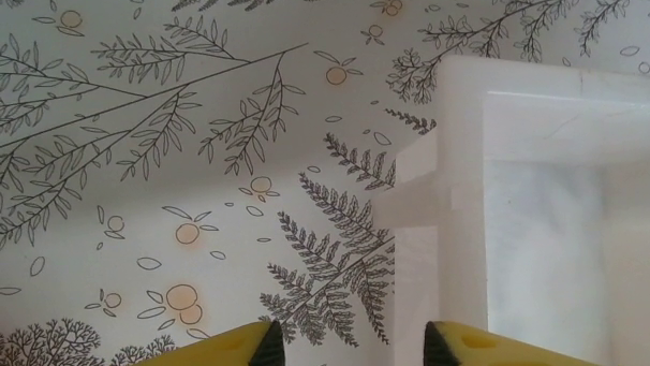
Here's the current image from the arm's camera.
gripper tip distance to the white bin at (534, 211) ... 4.9 inches
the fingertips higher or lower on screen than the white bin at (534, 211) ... lower
